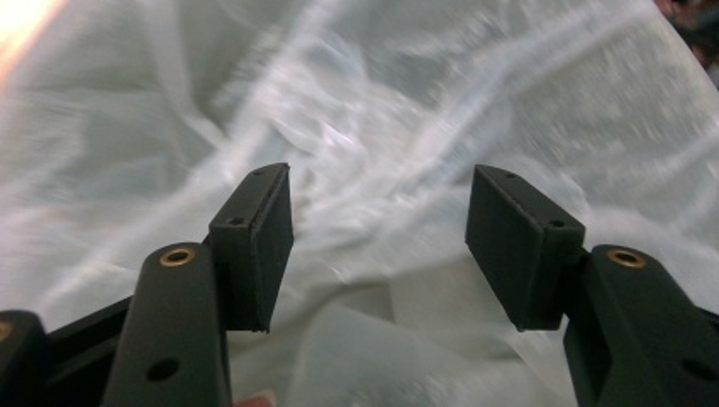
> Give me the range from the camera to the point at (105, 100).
around 11.1 centimetres
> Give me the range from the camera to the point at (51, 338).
around 6.5 centimetres
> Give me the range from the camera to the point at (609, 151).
around 13.0 centimetres
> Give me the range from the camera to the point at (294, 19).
around 14.4 centimetres
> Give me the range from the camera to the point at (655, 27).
around 12.4 centimetres
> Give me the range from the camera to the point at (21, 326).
around 5.9 centimetres
